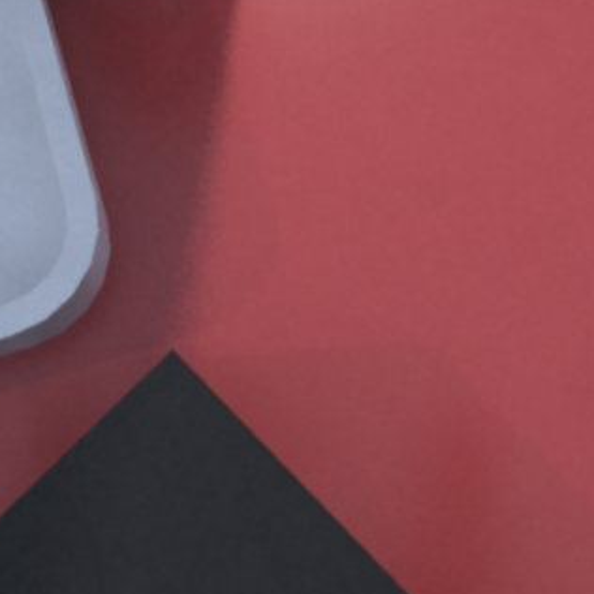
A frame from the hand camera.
[INFO] closer: point (390, 470) or point (106, 465): point (106, 465)
[INFO] closer: point (320, 517) or point (138, 53): point (320, 517)
[INFO] depth to point (17, 241) (metres): 0.142
[INFO] point (66, 422) distance from viewpoint (metres): 0.141
[INFO] camera depth of point (425, 487) (metres): 0.145
